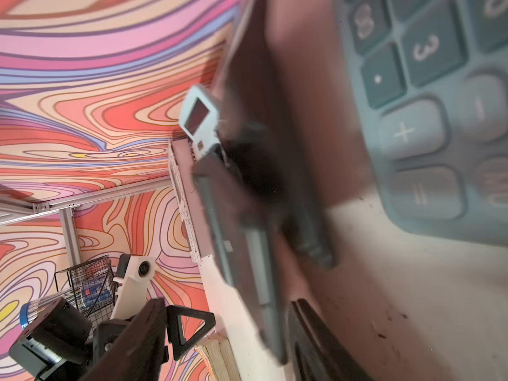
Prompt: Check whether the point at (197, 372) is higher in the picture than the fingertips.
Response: No.

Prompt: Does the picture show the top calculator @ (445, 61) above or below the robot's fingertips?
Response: In the picture, the top calculator @ (445, 61) is above the robot's fingertips.

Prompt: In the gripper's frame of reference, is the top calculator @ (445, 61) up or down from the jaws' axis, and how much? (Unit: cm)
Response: Move 9.2 cm up.

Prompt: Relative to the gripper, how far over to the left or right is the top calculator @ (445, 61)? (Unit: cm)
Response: Best guess: 6.5 cm right.

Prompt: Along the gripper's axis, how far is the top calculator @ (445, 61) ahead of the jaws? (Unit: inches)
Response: Roughly 0.5 in ahead of the tips.

